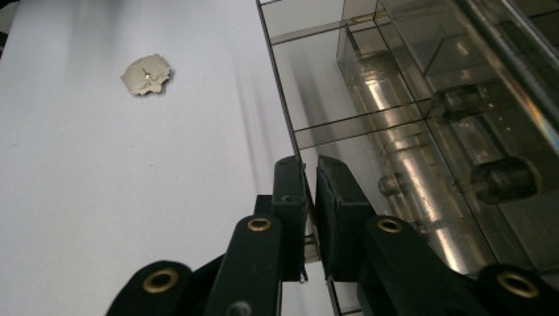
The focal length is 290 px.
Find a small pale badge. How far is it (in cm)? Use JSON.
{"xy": [147, 75], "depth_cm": 21.6}
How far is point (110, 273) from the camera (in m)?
0.158
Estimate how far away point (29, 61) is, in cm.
24.0
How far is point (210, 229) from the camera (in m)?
0.163
